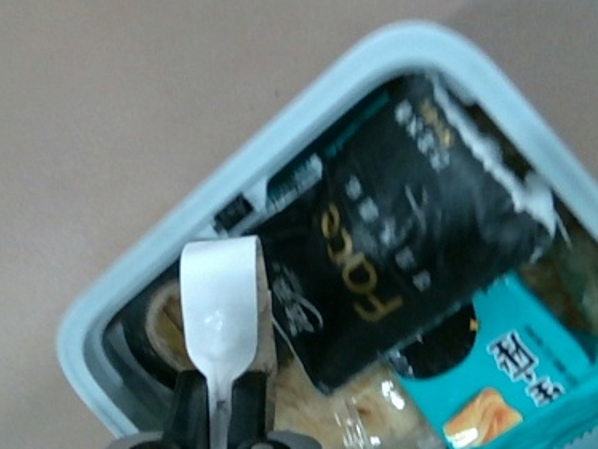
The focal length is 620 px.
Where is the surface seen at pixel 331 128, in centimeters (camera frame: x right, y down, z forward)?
(0.8, -2.5, 15.9)

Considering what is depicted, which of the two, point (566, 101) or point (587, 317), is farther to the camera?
point (566, 101)

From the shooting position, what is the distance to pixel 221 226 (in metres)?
0.173

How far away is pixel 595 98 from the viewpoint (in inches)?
9.98

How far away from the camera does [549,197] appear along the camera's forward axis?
149mm

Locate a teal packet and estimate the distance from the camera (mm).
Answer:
(531, 377), 175 mm

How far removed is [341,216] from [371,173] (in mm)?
14

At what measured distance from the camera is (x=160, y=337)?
0.195 m

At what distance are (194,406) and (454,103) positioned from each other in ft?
0.304

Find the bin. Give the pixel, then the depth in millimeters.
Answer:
(227, 210), 172 millimeters

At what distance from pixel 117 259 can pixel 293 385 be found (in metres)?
0.155

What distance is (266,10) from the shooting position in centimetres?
26.9

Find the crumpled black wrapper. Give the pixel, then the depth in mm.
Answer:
[403, 227], 150 mm

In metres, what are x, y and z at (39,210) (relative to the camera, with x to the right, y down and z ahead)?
(-0.136, -0.008, 0.317)

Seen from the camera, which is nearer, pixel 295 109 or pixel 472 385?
pixel 295 109

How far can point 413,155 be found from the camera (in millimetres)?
146

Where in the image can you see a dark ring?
[141,345]

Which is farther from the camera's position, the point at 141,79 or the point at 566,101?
the point at 141,79

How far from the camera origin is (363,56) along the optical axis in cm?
14.9

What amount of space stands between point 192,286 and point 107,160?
17.6 cm

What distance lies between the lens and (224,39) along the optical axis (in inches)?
10.87
